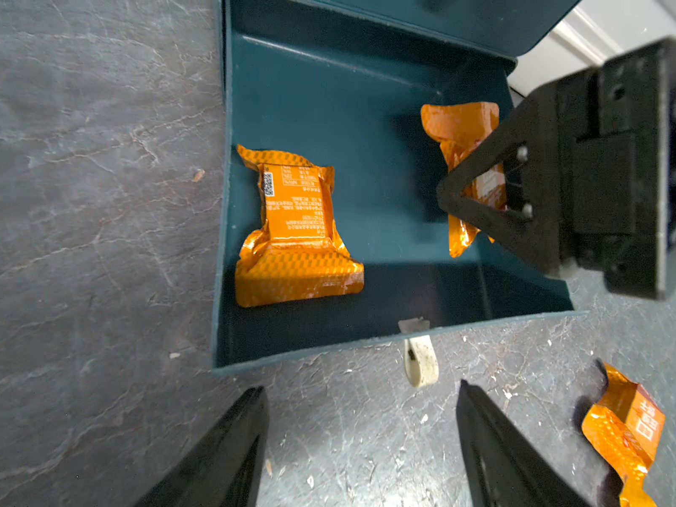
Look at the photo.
* **lens-to-pixel x=614, y=326 distance:** 10.0in
* **viewer distance to pixel x=305, y=295:** 6.0in
* **distance from camera to pixel x=57, y=53:** 6.4in
